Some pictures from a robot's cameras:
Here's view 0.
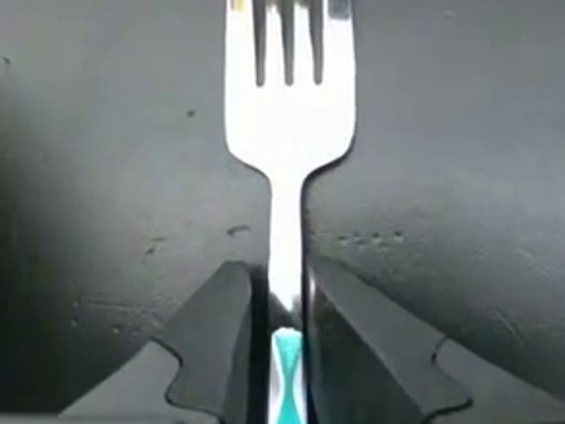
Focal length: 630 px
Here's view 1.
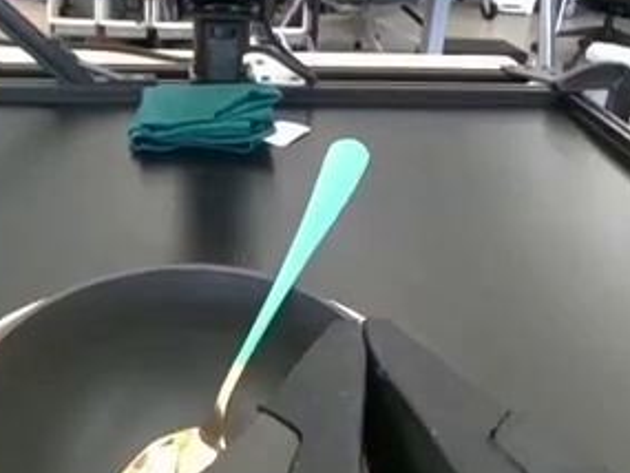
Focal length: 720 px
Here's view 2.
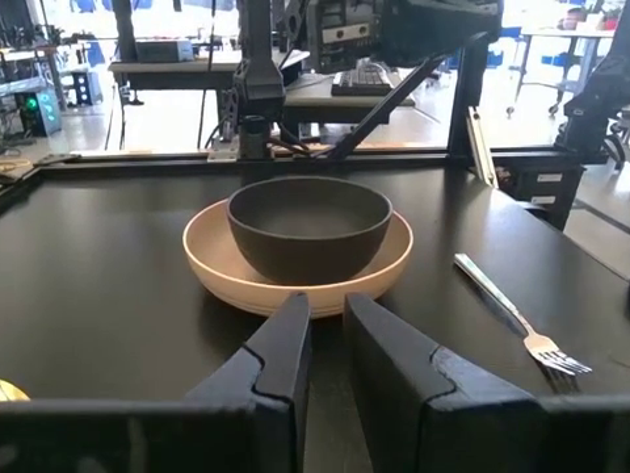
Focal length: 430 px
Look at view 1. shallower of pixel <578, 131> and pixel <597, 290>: pixel <597, 290>
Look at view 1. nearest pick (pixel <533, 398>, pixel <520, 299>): pixel <533, 398>
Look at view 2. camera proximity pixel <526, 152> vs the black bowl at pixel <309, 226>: the black bowl at pixel <309, 226>
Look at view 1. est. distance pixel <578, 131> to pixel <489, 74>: 0.13 m
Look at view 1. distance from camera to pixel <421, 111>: 0.72 m
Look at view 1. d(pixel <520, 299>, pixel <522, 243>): 0.07 m
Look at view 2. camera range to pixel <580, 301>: 0.40 m
